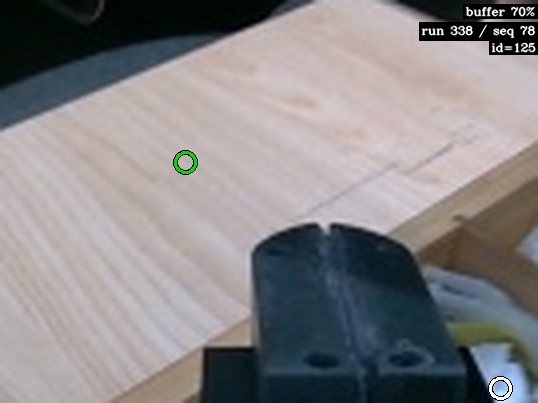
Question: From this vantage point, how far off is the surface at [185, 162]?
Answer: The estimated depth of the surface at [185, 162] from the camera is 40.9 cm.

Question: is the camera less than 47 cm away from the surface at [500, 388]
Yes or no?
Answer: yes

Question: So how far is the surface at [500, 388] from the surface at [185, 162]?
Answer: In the real scene, the surface at [500, 388] and the surface at [185, 162] are separated by 23.3 cm, point to point.

